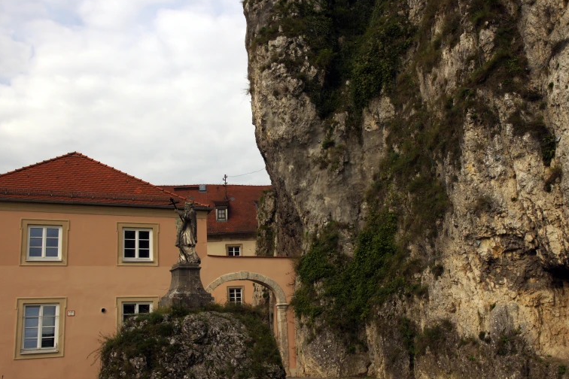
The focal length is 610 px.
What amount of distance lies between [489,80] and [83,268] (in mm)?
14242

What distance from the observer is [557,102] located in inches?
590

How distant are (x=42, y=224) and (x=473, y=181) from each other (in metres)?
13.9

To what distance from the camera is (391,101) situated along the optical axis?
77.7 ft

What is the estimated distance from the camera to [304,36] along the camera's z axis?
27.0 meters

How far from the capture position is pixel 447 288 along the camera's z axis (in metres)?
18.4

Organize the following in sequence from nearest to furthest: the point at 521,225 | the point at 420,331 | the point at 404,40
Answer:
the point at 521,225
the point at 420,331
the point at 404,40

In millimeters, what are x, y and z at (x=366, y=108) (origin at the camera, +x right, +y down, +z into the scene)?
(3391, -3329, 24948)

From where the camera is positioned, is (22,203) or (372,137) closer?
(22,203)

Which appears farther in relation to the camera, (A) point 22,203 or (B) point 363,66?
(B) point 363,66

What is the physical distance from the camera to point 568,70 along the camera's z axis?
14.7m

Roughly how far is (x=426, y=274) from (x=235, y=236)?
19.5 metres

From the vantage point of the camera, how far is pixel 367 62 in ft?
81.4

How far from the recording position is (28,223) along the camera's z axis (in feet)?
65.7

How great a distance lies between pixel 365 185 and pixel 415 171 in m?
3.66

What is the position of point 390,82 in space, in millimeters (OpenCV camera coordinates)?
(4172, -4230, 23912)

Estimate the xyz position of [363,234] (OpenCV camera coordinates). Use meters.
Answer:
(2.98, 1.70, 23.00)

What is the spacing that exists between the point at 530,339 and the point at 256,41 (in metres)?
17.7

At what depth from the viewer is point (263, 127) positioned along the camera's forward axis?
27225 millimetres

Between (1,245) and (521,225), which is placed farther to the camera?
(1,245)

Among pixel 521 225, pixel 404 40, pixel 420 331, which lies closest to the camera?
pixel 521 225

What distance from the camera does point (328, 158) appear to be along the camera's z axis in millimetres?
25630

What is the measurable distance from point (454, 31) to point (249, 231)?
20742mm
